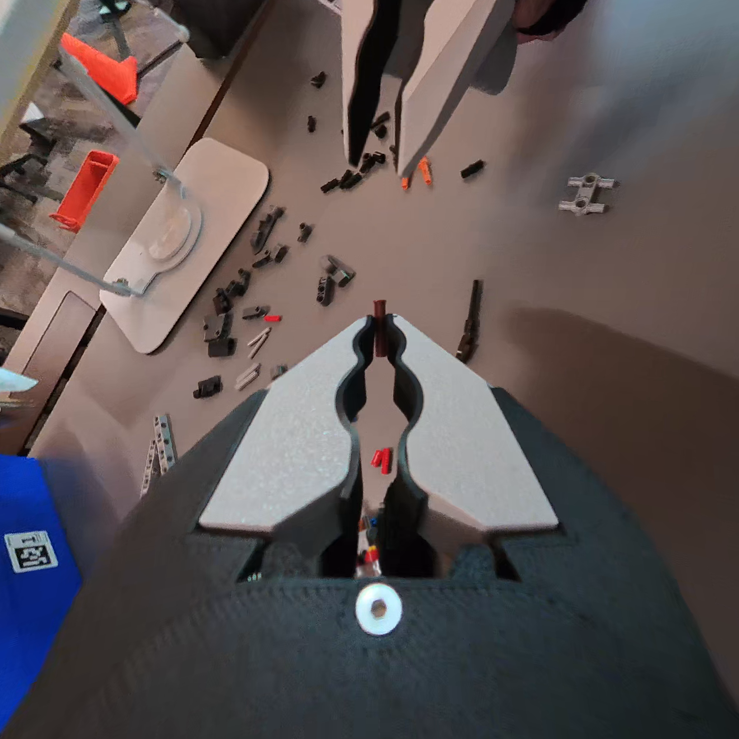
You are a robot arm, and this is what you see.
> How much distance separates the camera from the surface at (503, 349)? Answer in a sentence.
The range from the camera to the surface at (503, 349) is 211 mm.
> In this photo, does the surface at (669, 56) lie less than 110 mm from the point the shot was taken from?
nope
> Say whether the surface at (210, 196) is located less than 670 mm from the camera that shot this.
yep
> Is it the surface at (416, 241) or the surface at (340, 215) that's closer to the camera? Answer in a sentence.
Between the surface at (416, 241) and the surface at (340, 215), the one closer to the camera is the surface at (416, 241).
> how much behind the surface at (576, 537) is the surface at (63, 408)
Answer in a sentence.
The depth of the surface at (63, 408) exceeds that of the surface at (576, 537) by 357 mm.
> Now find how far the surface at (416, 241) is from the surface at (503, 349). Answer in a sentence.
The surface at (416, 241) lies at a distance from the surface at (503, 349) of about 103 mm.
